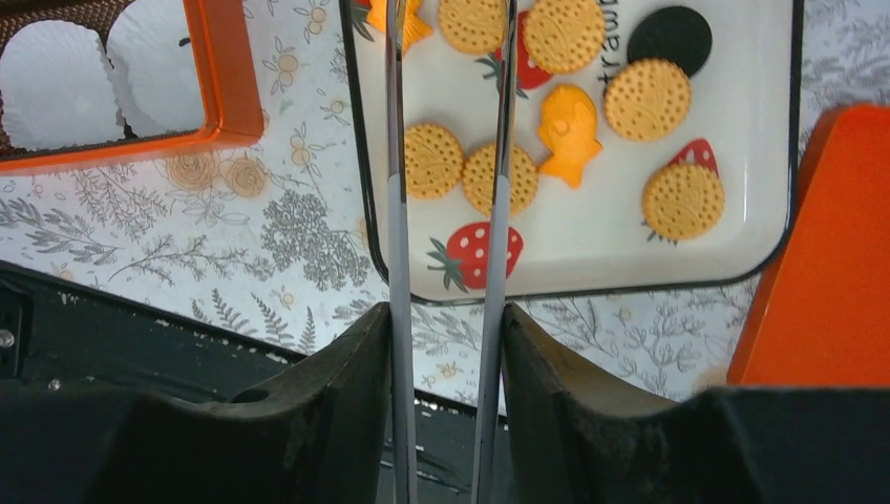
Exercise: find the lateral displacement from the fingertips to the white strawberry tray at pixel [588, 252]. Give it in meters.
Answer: right by 0.094 m
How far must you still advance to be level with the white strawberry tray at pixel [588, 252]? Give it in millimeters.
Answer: 117 mm
